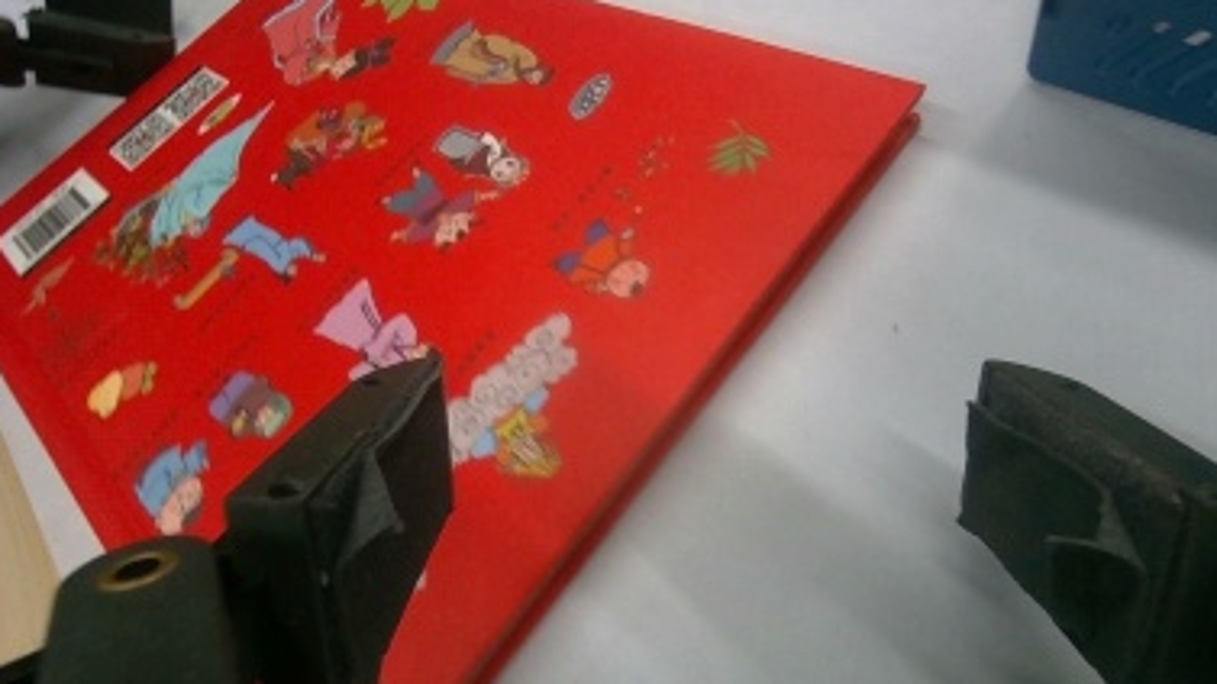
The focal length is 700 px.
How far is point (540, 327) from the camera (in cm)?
14.9
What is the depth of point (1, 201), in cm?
25.1
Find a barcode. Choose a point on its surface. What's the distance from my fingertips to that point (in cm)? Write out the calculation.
Where the fingertips would meet: at (696, 390), depth: about 11.2 cm
Barcode: at (53, 217), depth: about 22.7 cm
Ahead = object depth - fingertip depth = 22.7 - 11.2 = 11.5 cm
Right of the fingertips: about -20.1 cm
Down from the fingertips: about -4.9 cm
Straight-line distance = sqrt(ahead^2 + right^2 + down^2) = sqrt(11.5^2 + (-20.1)^2 + (-4.9)^2) = 23.7 cm
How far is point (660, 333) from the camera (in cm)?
14.0
